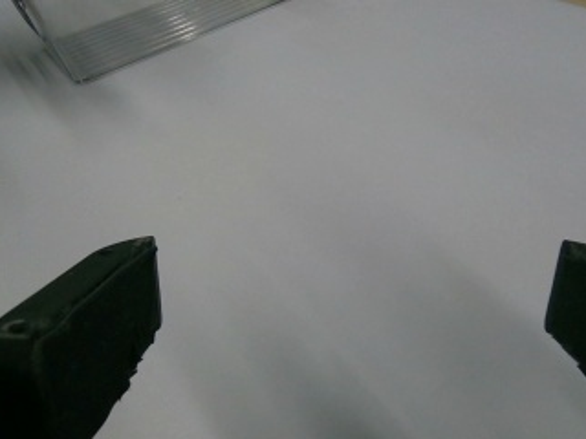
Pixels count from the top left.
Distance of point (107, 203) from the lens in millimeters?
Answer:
234
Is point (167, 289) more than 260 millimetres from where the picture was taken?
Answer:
nope
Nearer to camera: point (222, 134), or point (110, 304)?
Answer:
point (110, 304)
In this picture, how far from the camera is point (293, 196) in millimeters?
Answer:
221
